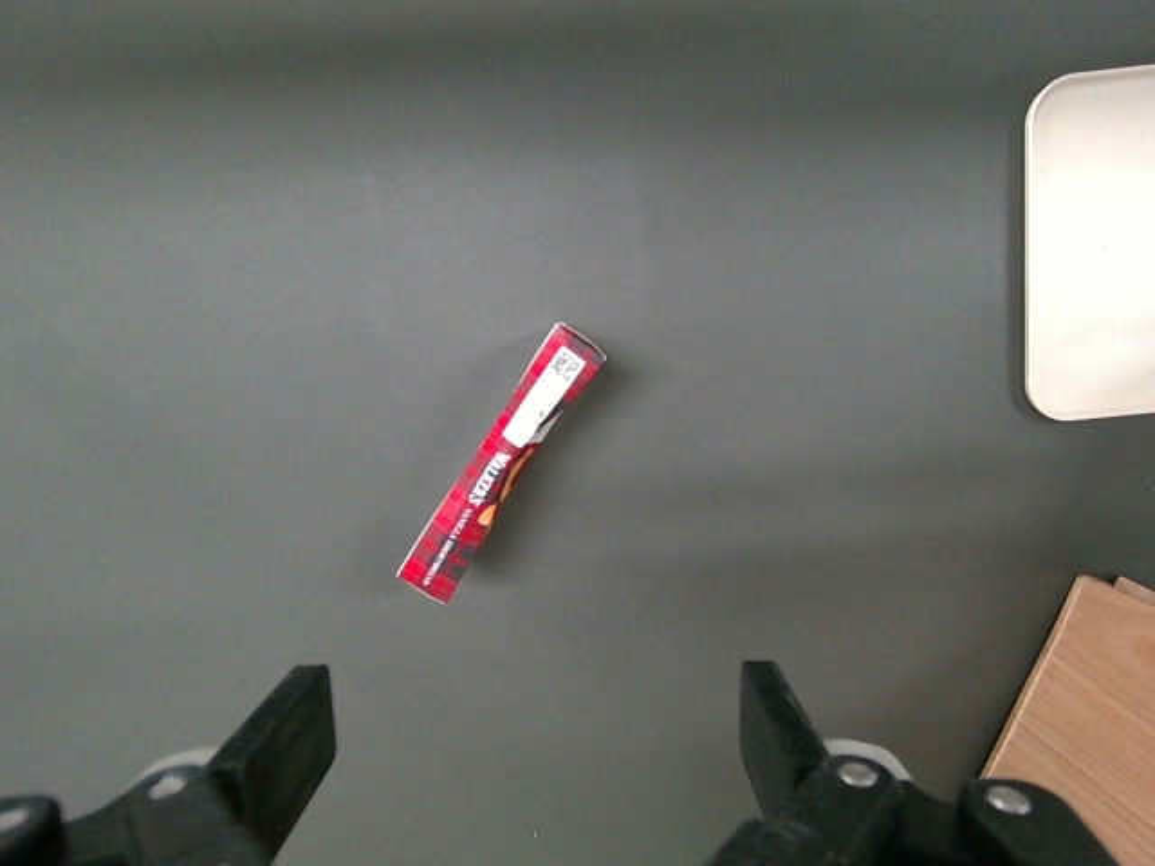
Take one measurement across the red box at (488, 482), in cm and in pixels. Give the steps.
True size ~ 22.0 cm
Edges: (418, 591), (584, 335)
Size in pixels = sqrt((584 - 418)**2 + (591 - 335)**2) = 305 px
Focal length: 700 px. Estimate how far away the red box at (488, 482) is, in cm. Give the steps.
Depth = focal length * true size / size in pixels = 700 * 22.0 / 305 = 50.5 cm
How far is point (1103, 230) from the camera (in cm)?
55.0
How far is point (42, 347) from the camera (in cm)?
56.2
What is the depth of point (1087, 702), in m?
0.551
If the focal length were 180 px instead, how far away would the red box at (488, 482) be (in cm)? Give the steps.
Depth = focal length * true size / size in pixels = 180 * 22.0 / 305 = 13.0 cm
